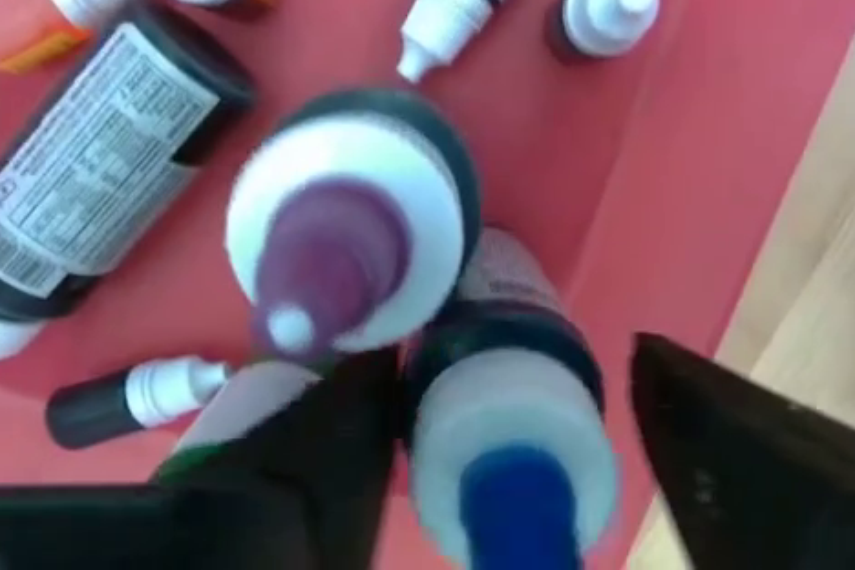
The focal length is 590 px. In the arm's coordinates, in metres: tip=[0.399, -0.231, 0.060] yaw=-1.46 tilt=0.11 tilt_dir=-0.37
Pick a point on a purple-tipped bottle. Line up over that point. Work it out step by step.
Purple-tipped bottle: at (346, 242)
Spot straight below the gripper: (510, 351)
Gap right in the picture ≈ -0.023 m
Gap up in the picture ≈ 0.031 m
Picture right, in the arm's axes = (cos(yaw), sin(yaw)) = (cos(-1.46), sin(-1.46)) = (0.111, -0.994)
Picture up, in the arm's axes = (-sin(yaw), cos(yaw)) = (0.994, 0.111)
Move = gap right · picture right + gap up · picture up = -0.023 · (0.111, -0.994) + 0.031 · (0.994, 0.111) = (0.028, 0.026) m
Target = tip + move = (0.399, -0.231) + (0.028, 0.026) = (0.427, -0.205) m
Length of the move = √(0.028² + 0.026²) = 0.038 m
Lined up to begin with (within 0.02 m)? 0.038 ≥ 0.02, so no
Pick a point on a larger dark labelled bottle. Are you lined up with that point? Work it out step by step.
Larger dark labelled bottle: at (88, 168)
Spot straight below the gripper: (510, 351)
Gap right in the picture ≈ -0.092 m
Gap up in the picture ≈ 0.030 m
Picture right, in the arm's axes = (cos(yaw), sin(yaw)) = (cos(-1.46), sin(-1.46)) = (0.111, -0.994)
Picture up, in the arm's axes = (-sin(yaw), cos(yaw)) = (0.994, 0.111)
Move = gap right · picture right + gap up · picture up = -0.092 · (0.111, -0.994) + 0.030 · (0.994, 0.111) = (0.020, 0.095) m
Target = tip + move = (0.399, -0.231) + (0.020, 0.095) = (0.419, -0.136) m
Length of the move = √(0.020² + 0.095²) = 0.097 m
Lined up (within 0.02 m)? 0.097 ≥ 0.02, so no
